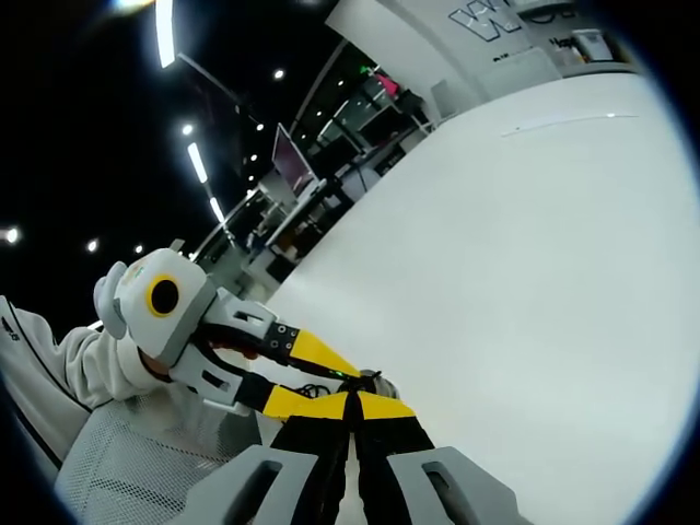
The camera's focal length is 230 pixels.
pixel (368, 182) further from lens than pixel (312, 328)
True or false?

true

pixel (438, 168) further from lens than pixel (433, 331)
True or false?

true

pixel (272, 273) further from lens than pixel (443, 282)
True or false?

true

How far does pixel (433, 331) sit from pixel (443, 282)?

4.8 cm

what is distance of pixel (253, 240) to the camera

364.0 cm

